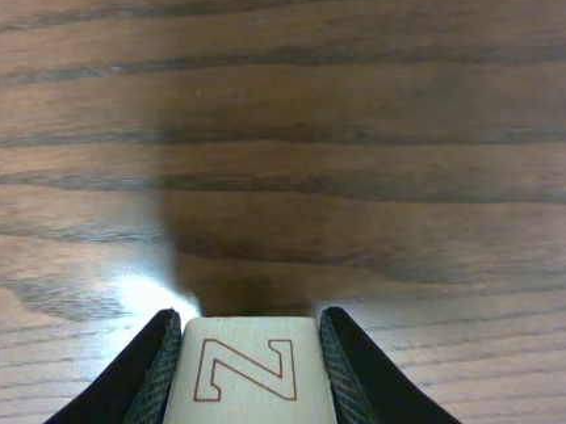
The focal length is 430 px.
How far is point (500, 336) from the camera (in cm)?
10.5
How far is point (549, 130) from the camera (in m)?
0.10
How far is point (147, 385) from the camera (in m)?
0.07
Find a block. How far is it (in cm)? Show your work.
Location: (250, 380)
Edge pixels: (176, 370), (325, 370)
Span in the image = 325 - 176 = 149 px
Physical span ~ 2.9 cm
Depth = focal length * physical span / span in the image = 430 * 2.9 / 149 = 8.4 cm
